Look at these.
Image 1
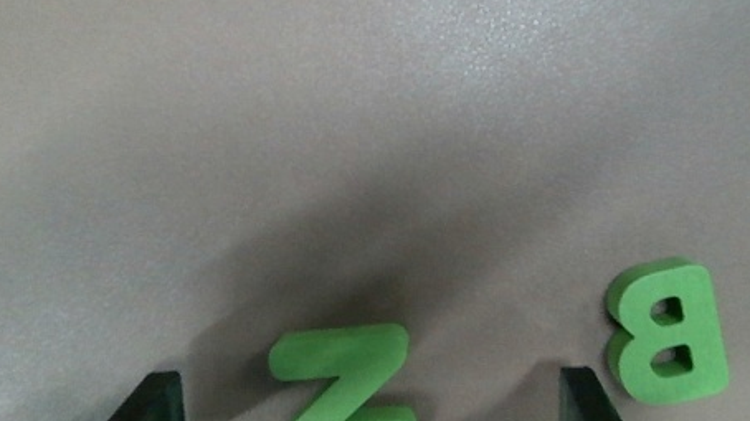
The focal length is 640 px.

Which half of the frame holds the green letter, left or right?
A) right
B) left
A) right
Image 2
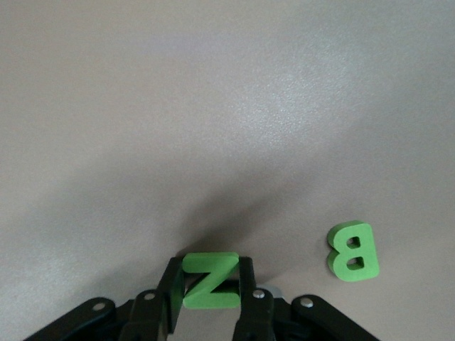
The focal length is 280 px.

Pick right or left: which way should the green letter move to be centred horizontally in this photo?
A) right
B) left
B) left
